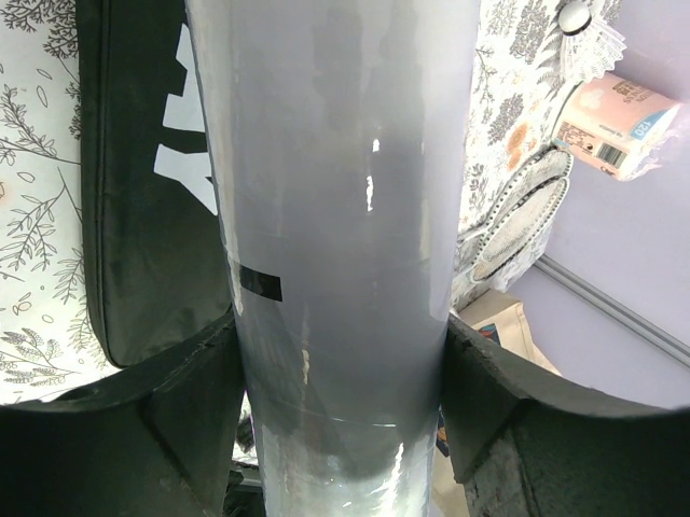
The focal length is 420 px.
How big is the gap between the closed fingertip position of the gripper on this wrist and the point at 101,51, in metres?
0.15

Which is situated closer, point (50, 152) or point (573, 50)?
point (50, 152)

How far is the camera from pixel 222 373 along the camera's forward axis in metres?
0.11

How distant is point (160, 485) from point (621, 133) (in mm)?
607

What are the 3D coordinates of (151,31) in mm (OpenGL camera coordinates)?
(-87, 103, -186)

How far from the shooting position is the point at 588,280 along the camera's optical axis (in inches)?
36.90

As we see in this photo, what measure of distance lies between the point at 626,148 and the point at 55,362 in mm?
621

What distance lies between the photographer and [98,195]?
0.686 ft

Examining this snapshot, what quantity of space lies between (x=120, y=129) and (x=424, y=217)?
0.574 feet

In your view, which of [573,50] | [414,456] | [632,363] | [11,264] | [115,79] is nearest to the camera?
[414,456]

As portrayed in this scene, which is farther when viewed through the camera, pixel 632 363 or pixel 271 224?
pixel 632 363

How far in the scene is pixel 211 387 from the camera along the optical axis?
10.2cm

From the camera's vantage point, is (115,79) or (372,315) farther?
(115,79)

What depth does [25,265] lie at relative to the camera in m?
0.22

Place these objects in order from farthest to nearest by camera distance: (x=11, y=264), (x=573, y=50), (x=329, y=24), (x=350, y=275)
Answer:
1. (x=573, y=50)
2. (x=11, y=264)
3. (x=350, y=275)
4. (x=329, y=24)

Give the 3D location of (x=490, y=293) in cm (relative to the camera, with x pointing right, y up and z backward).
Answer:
(27.9, -6.0, -81.6)

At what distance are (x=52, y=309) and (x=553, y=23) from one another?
499 millimetres

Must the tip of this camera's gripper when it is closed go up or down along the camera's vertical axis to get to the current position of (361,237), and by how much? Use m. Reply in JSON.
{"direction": "up", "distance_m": 0.024}

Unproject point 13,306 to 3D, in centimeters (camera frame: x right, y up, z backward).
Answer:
(-18.1, -2.4, -22.5)

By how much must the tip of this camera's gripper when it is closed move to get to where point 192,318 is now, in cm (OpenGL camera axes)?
(-10.9, -2.1, -15.2)

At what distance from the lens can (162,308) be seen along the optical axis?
277 mm

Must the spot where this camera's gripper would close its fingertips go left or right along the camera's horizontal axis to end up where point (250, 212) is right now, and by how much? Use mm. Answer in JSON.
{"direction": "left", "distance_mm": 18}

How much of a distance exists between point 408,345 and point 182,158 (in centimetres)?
18.4

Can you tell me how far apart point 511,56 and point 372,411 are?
1.351 ft

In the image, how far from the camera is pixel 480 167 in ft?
1.64

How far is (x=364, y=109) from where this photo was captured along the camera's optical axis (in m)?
0.08

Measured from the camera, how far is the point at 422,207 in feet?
0.29
